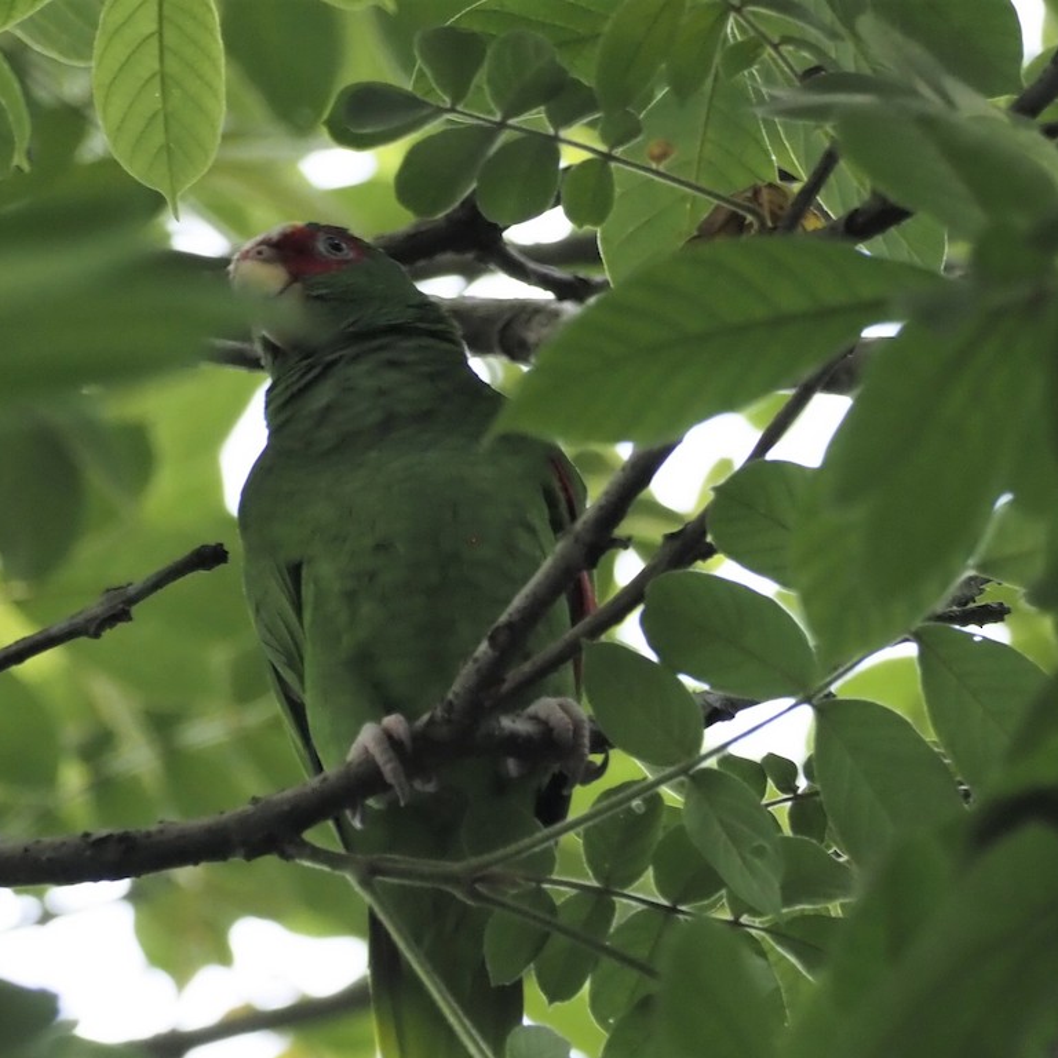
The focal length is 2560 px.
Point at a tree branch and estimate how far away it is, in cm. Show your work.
Pixel: (543, 594)
Edges: (438, 729), (672, 441)
Size in the image = sqrt((672 - 438)**2 + (729 - 441)**2) = 371 px
Real size ~ 12.6 cm
Depth = focal length * real size / size in the image = 2560 * 12.6 / 371 = 86.9 cm
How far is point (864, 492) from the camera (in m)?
0.594
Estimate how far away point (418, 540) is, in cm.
117.0
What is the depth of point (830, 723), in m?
0.835
